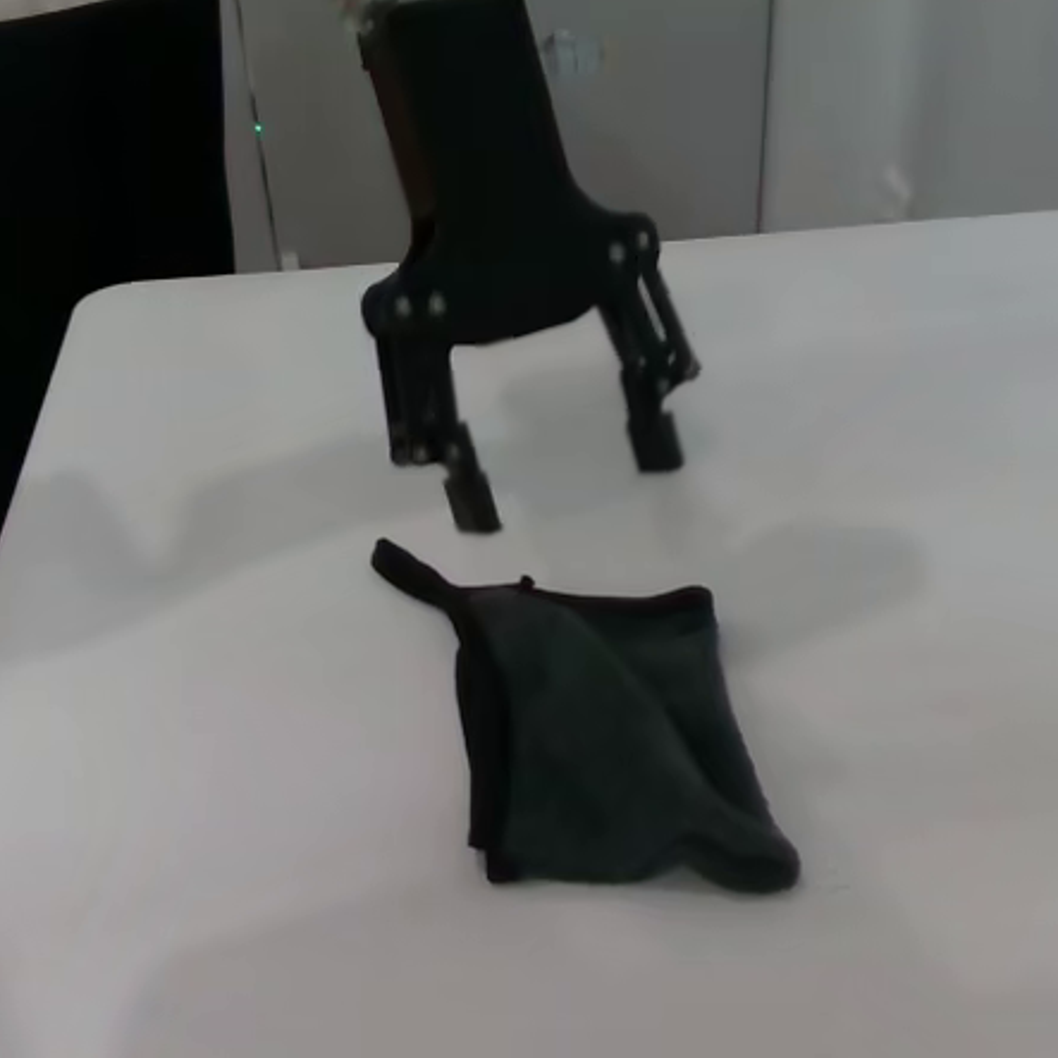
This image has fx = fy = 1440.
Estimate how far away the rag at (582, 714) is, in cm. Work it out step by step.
True span ~ 8.4 cm
Edge pixels: (467, 753), (723, 668)
Span in the image = sqrt((723 - 467)**2 + (753 - 668)**2) = 270 px
Depth = focal length * true span / span in the image = 1440 * 8.4 / 270 = 44.8 cm
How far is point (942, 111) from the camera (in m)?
1.411
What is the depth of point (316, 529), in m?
0.538
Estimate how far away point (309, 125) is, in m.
1.657
